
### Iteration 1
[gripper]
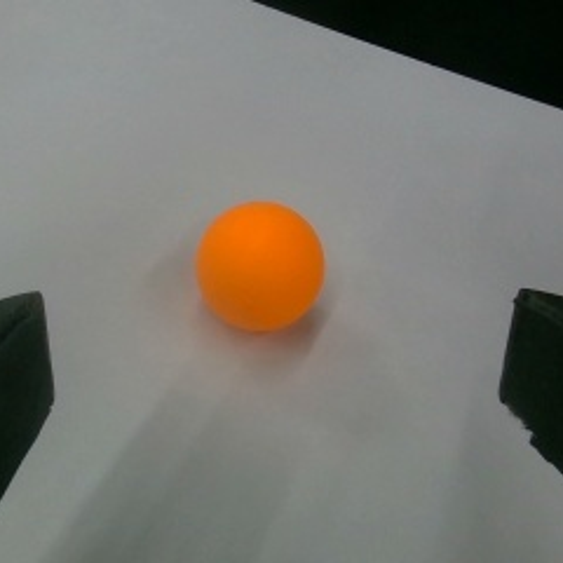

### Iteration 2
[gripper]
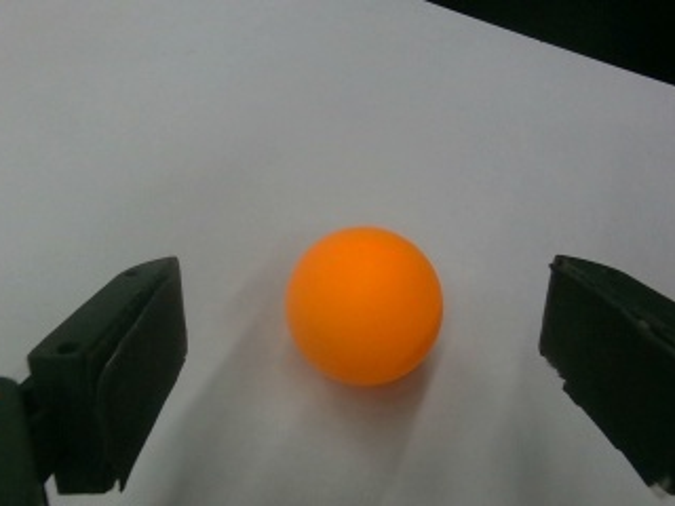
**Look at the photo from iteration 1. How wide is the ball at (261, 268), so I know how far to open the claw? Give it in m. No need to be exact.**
around 0.04m

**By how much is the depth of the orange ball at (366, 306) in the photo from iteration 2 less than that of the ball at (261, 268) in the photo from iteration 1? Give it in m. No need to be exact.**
0.04m

